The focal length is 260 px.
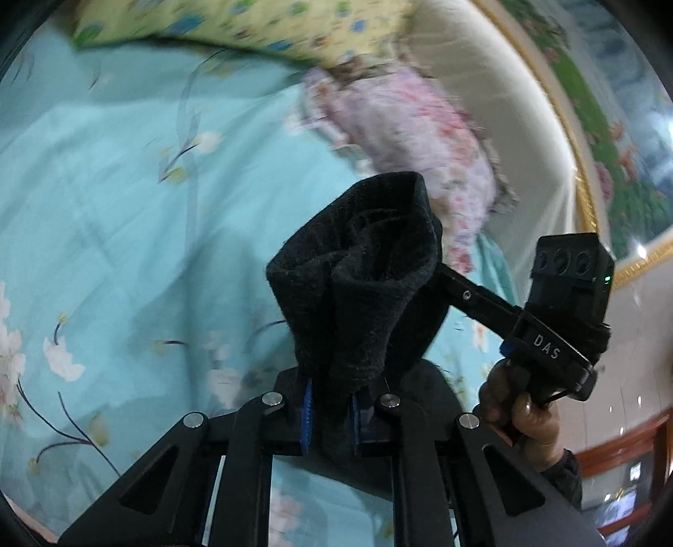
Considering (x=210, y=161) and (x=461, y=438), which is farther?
(x=210, y=161)

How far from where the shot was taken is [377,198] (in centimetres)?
11.4

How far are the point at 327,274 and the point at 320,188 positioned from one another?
0.209 m

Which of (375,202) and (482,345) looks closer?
(375,202)

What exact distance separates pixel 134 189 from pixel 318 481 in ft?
0.772

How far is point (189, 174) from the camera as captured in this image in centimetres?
15.3

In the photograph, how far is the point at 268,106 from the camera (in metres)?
0.213

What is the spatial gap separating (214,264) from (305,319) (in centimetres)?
10.0

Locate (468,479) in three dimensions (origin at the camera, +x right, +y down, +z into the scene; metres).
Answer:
(0.037, 0.053, 0.047)

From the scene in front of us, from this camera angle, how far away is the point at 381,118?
0.321m

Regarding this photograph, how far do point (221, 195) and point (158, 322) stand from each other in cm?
9.9

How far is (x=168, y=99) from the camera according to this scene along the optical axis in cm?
14.4

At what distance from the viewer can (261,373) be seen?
0.518ft

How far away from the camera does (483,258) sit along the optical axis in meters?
0.547

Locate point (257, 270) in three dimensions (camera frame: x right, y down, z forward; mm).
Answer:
(-53, -9, 182)

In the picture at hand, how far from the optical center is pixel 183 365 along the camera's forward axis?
0.119 metres

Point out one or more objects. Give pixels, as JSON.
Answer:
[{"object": "black pants", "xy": [358, 269]}]

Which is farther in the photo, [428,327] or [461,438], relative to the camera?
[428,327]
